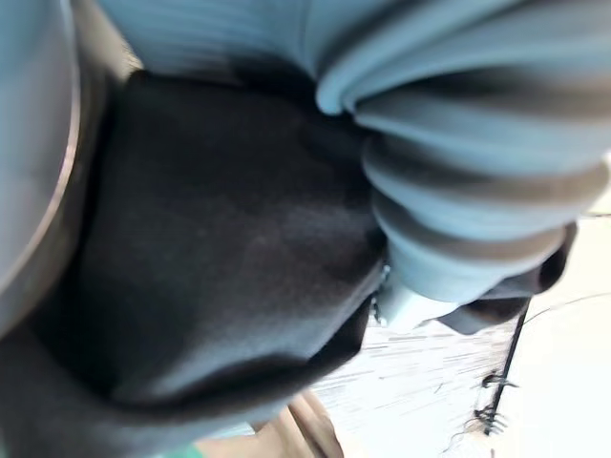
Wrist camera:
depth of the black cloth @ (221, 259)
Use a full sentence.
From the viewpoint of this photo, the black cloth @ (221, 259) is 8.9 cm away.
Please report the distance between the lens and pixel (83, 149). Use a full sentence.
Pixel (83, 149) appears at a camera distance of 8.8 cm.
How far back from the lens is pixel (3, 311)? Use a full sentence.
The image puts pixel (3, 311) at a depth of 8.8 cm.
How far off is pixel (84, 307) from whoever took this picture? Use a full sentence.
The camera is separated from pixel (84, 307) by 9.8 cm.
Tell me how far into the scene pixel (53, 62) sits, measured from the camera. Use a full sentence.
Pixel (53, 62) sits 8.6 cm from the camera.
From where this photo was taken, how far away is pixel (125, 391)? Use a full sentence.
Relative to the camera, pixel (125, 391) sits at a depth of 9.3 cm.
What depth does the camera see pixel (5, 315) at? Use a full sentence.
The depth at pixel (5, 315) is 8.8 cm.
